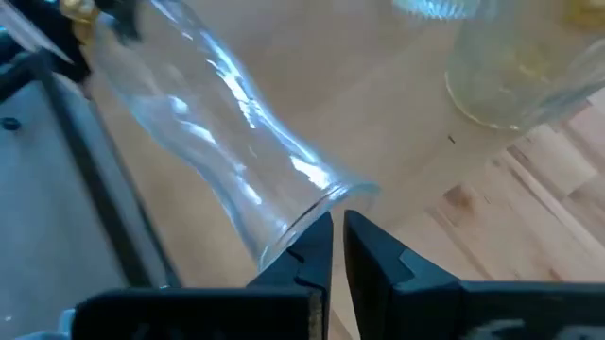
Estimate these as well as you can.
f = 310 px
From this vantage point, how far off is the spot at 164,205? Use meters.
0.173 m

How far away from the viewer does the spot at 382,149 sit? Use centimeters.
15.8 cm

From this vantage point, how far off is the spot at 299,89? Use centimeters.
17.5 cm

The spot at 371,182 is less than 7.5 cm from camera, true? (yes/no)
No

